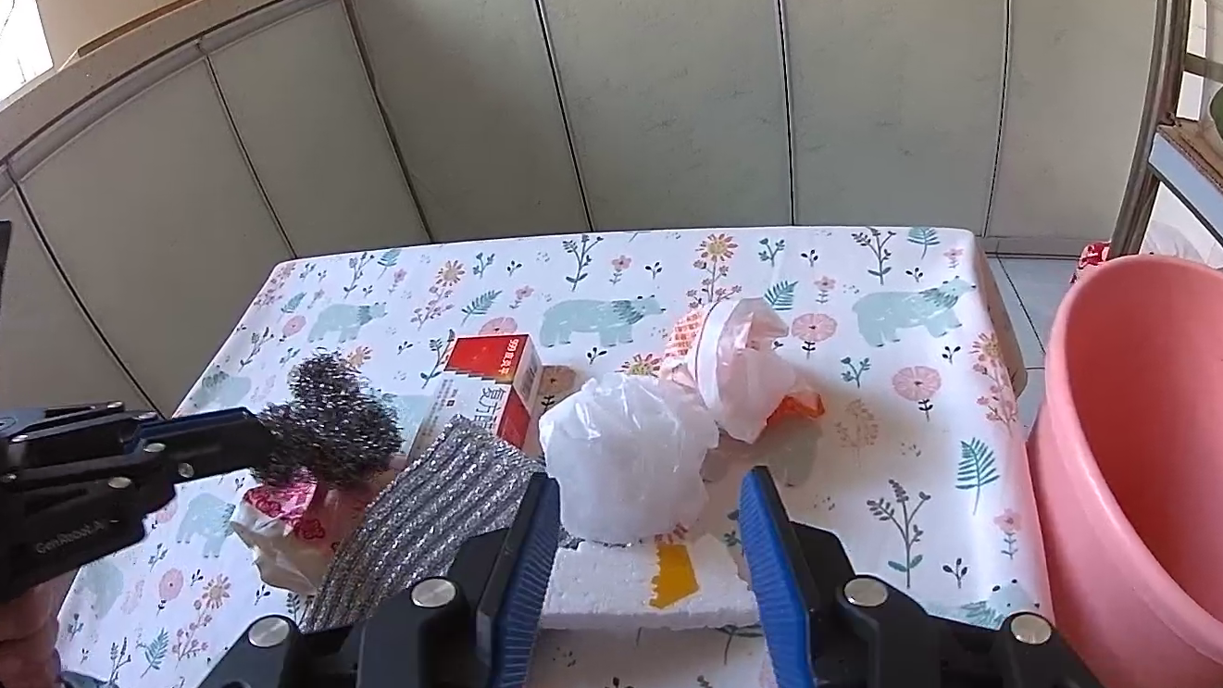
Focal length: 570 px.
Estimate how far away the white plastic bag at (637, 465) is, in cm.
19.2
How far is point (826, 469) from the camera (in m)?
0.219
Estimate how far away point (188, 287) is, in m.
0.589
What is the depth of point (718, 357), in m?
0.194
